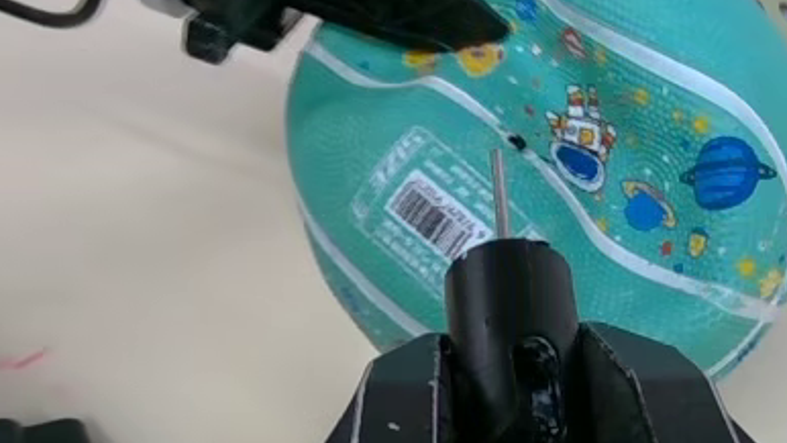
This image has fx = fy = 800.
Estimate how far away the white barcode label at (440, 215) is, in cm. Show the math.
Physical size ≈ 1.5 cm
Endpoints: (422, 239), (454, 199)
Size in the image = √((454 − 422)² + (239 − 199)²) = 51 px
Distance = focal length × physical size / size in the image = 800 × 1.5 / 51 = 23.5 cm
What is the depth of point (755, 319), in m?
0.224
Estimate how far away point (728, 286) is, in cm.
21.6
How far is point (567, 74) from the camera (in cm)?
24.3
